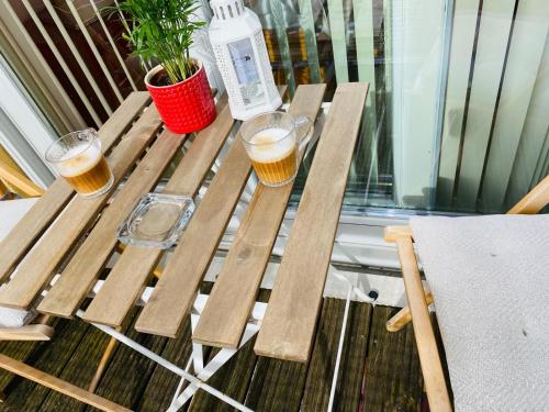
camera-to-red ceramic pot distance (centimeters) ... 102.8
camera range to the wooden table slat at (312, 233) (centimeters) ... 87.1
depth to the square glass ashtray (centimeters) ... 94.8
